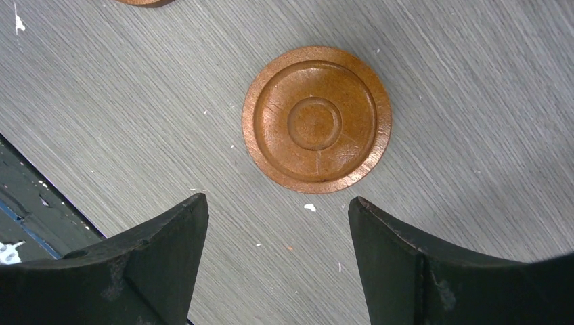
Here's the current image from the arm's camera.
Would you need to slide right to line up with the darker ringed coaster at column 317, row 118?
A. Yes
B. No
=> A. Yes
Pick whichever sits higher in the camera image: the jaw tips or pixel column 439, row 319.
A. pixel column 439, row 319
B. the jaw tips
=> B. the jaw tips
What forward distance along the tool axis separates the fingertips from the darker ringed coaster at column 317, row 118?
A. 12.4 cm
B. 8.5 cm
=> B. 8.5 cm
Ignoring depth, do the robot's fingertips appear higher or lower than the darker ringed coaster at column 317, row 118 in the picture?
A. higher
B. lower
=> B. lower
